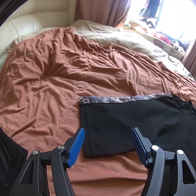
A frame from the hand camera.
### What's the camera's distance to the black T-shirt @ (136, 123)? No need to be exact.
25 cm

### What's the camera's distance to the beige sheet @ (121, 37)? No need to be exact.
65 cm

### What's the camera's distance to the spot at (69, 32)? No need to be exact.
50 cm

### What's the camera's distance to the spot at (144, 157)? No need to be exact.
6 cm

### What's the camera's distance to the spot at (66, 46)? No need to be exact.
47 cm

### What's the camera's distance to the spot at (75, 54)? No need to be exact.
44 cm

